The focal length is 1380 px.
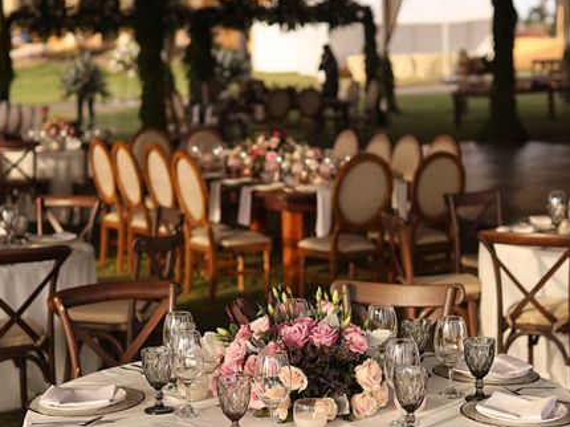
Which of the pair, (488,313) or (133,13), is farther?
(133,13)

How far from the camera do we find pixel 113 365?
4.34 metres

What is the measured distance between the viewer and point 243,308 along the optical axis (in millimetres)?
3621

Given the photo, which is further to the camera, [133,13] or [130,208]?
[133,13]

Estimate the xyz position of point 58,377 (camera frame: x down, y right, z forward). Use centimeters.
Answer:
(74, -102, 626)

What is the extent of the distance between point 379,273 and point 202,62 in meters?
10.9

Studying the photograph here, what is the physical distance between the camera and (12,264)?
5824 millimetres

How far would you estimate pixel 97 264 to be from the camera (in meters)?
10.3

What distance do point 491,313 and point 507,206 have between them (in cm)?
527

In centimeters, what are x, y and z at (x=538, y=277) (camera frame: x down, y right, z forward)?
(30, 117, 634)

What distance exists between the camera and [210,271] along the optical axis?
8512 millimetres

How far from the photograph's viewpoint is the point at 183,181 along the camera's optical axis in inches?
347

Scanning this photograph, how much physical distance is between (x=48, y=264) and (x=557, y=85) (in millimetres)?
17650

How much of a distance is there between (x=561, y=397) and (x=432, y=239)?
4999 millimetres

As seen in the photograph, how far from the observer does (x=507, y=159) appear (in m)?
15.9

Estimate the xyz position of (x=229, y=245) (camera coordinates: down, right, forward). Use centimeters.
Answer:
(21, -35, 873)

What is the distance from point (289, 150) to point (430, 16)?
1115 inches

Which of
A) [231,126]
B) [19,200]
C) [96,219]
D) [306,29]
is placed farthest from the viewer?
[306,29]

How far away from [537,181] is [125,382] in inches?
401

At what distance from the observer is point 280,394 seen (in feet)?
10.7

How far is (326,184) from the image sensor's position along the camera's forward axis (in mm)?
9043

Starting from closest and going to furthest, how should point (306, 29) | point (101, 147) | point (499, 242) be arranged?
point (499, 242), point (101, 147), point (306, 29)

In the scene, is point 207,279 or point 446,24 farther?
point 446,24
